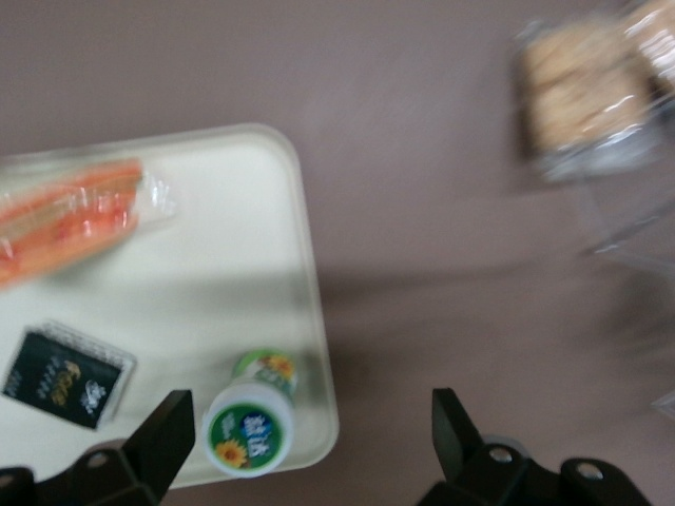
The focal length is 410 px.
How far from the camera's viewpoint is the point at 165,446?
118mm

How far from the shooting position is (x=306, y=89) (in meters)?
0.30

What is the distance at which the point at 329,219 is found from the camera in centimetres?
31.4

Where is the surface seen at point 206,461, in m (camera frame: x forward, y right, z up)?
(0.333, -0.112, -0.172)

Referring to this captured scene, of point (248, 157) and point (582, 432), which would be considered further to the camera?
point (582, 432)

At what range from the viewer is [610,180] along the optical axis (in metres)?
0.32

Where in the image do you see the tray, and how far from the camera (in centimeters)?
(211, 274), 31.4 centimeters

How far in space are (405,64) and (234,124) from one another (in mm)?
135

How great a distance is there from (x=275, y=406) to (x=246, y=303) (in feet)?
0.38

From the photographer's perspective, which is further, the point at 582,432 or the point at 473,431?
the point at 582,432

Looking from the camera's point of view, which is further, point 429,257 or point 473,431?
point 429,257

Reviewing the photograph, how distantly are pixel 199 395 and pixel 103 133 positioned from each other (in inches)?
8.46

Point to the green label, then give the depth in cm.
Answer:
[250,427], 21.7 cm

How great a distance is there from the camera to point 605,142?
10.32 inches

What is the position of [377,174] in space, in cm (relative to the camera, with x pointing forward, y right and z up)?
(31.1, 2.7, 6.1)

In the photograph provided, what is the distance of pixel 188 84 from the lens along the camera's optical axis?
29.7cm

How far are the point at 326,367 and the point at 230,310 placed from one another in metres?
0.09

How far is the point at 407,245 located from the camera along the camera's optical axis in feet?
1.05

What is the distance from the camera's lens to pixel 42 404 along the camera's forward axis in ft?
0.96
